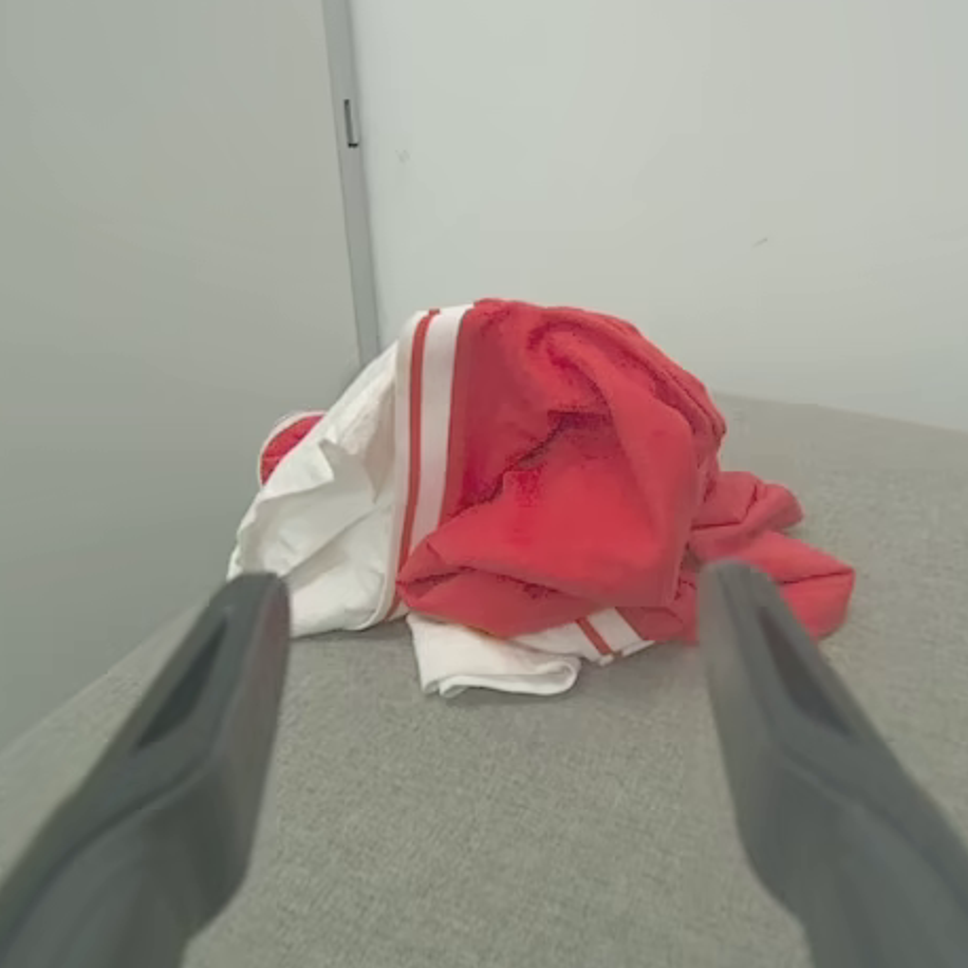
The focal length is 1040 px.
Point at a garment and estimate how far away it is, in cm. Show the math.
Pixel: (506, 506)
Opposite edges: (483, 302), (566, 686)
Span in the image = √((566 - 483)² + (686 - 302)²) = 393 px
Actual span ≈ 12.5 cm
Depth = focal length × actual span / span in the image = 1040 × 12.5 / 393 = 33.1 cm
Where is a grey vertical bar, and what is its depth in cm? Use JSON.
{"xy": [354, 214], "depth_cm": 84.8}
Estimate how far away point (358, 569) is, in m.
0.361
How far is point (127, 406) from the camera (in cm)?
69.7
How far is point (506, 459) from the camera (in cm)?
32.4
